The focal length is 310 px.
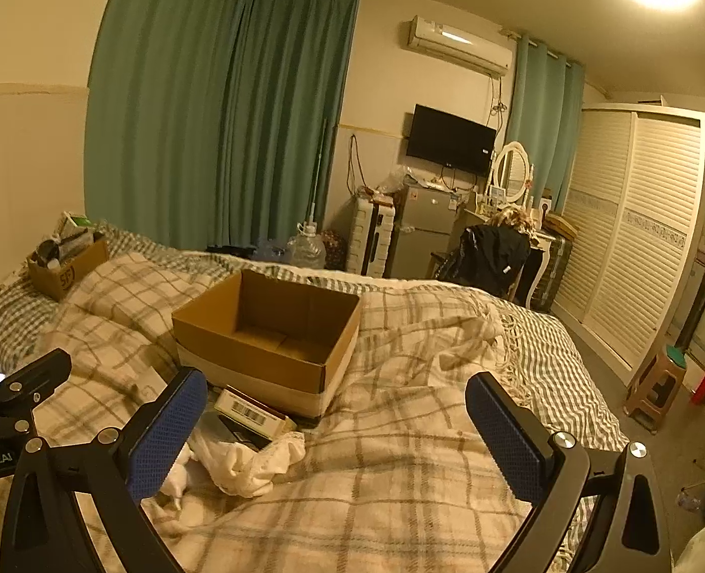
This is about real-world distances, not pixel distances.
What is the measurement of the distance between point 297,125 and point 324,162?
14.75 inches

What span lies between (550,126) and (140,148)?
3.136m

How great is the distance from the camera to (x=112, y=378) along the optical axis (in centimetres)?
28.9

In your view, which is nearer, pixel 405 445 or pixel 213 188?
pixel 405 445

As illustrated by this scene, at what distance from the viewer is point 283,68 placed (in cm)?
199.3

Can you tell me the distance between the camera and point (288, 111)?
216.4 cm

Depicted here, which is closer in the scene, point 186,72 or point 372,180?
point 186,72

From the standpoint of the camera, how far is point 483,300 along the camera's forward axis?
24.22 inches

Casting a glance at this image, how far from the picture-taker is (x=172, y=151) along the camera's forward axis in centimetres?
146.3

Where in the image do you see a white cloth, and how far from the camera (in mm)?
[248, 462], 241 mm

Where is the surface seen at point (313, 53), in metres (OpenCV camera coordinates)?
(-0.290, -1.879, 1.984)

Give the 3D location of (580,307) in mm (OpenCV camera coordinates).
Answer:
(1971, 187, 2163)

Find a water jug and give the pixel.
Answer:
(306,247)

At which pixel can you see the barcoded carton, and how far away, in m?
(250, 412), 0.286 m

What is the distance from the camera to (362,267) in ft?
7.346

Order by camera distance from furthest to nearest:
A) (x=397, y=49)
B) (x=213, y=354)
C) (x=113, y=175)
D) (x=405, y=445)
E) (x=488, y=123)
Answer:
(x=488, y=123) > (x=397, y=49) > (x=113, y=175) > (x=213, y=354) > (x=405, y=445)

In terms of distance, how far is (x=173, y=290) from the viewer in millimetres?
524

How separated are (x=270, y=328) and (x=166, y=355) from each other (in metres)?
0.200

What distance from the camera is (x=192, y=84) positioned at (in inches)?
56.28

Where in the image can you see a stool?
(656, 380)

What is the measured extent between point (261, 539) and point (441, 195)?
2243 mm
